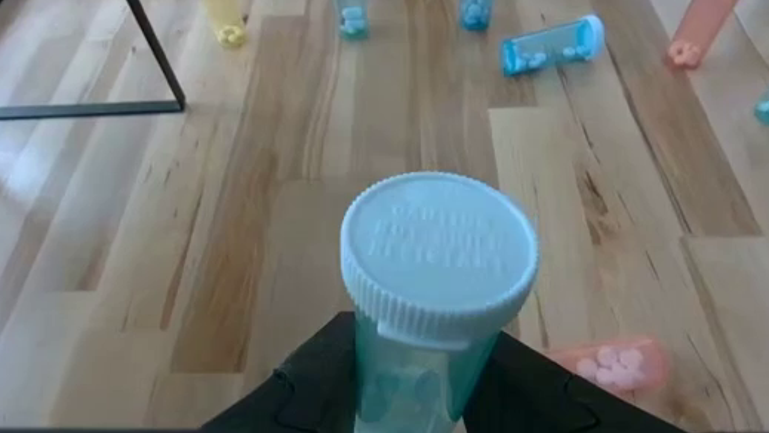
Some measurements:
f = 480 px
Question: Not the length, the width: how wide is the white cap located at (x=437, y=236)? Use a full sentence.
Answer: The real width of the white cap located at (x=437, y=236) is roughly 2.6 centimetres.

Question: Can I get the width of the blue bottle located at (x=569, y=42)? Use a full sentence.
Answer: To grasp the blue bottle located at (x=569, y=42), the gripper must open about 2.4 centimetres.

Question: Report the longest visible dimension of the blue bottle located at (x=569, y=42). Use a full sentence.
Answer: In real life, the blue bottle located at (x=569, y=42) is about 6.8 centimetres long.

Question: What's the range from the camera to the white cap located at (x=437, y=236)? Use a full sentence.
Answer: The distance between the camera and the white cap located at (x=437, y=236) comes out to 6.6 centimetres.

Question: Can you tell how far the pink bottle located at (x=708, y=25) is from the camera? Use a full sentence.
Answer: In camera coordinates, the pink bottle located at (x=708, y=25) has a depth of 29.4 centimetres.

